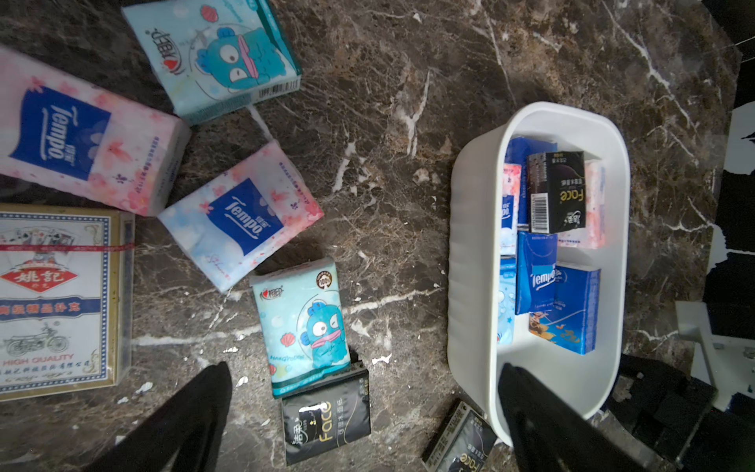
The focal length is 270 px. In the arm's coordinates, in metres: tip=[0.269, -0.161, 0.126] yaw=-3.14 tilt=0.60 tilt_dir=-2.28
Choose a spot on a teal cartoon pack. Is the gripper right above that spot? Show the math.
Teal cartoon pack: at (216, 46)
Going straight down, the gripper lands at: (318, 309)
Error right in the image: about -0.055 m
Error up in the image: about 0.141 m
Image right, in the arm's axes = (cos(yaw), sin(yaw)) = (cos(-3.14), sin(-3.14)) = (-1.000, -0.002)
Image up, in the arm's axes = (-sin(yaw), cos(yaw)) = (0.002, -1.000)
Move = error right * image right + error up * image up = -0.055 * (-1.000, -0.002) + 0.141 * (0.002, -1.000) = (0.055, -0.141) m
New position = tip + move = (0.269, -0.161) + (0.055, -0.141) = (0.324, -0.302) m
Distance to move = sqrt(0.055^2 + (-0.141)^2) = 0.151 m
Lined up (within 0.02 m)? 0.151 >= 0.02, so no
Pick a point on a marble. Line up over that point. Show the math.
Marble: at (420, 74)
Going straight down, the gripper lands at: (318, 309)
Error right in the image: about 0.093 m
Error up in the image: about 0.169 m
Image right, in the arm's axes = (cos(yaw), sin(yaw)) = (cos(-3.14), sin(-3.14)) = (-1.000, -0.002)
Image up, in the arm's axes = (-sin(yaw), cos(yaw)) = (0.002, -1.000)
Move = error right * image right + error up * image up = 0.093 * (-1.000, -0.002) + 0.169 * (0.002, -1.000) = (-0.093, -0.169) m
New position = tip + move = (0.269, -0.161) + (-0.093, -0.169) = (0.176, -0.330) m
Distance to move = sqrt((-0.093)^2 + (-0.169)^2) = 0.193 m
Already lined up (within 0.02 m)? 0.193 >= 0.02, so no
